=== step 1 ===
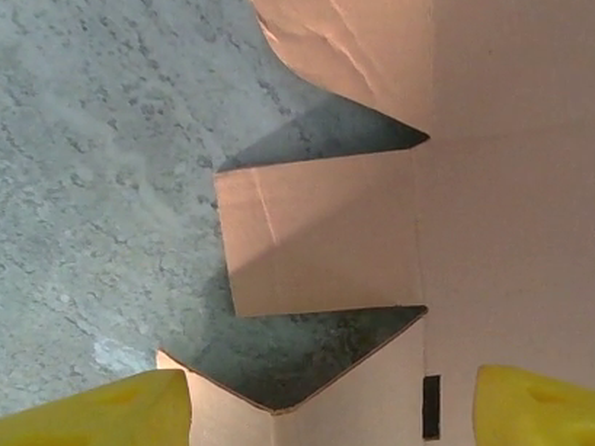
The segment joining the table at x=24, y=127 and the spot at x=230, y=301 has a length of 61 millimetres.
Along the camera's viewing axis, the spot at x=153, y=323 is 139 millimetres out.
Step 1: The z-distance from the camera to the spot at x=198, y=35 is 122 millimetres.
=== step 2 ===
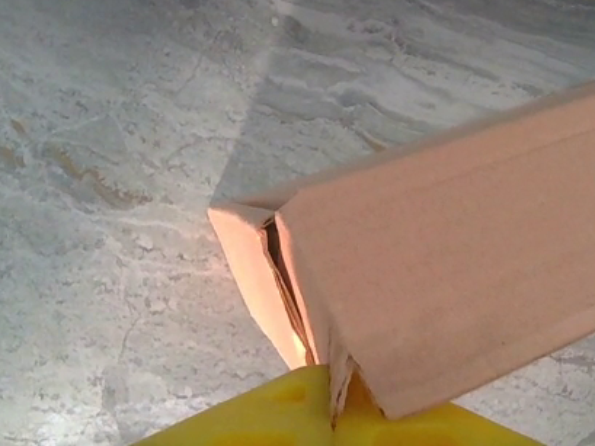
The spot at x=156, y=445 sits 69 millimetres from the camera.
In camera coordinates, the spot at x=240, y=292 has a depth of 195 millimetres.
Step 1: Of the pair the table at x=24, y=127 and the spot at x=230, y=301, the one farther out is the spot at x=230, y=301.
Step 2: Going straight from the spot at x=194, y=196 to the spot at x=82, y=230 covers 36 millimetres.
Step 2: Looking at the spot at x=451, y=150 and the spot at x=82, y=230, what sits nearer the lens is the spot at x=451, y=150.
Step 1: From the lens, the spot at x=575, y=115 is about 128 millimetres away.
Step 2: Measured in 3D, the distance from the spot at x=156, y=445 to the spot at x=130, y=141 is 132 millimetres.
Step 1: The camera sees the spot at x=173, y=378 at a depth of 88 millimetres.
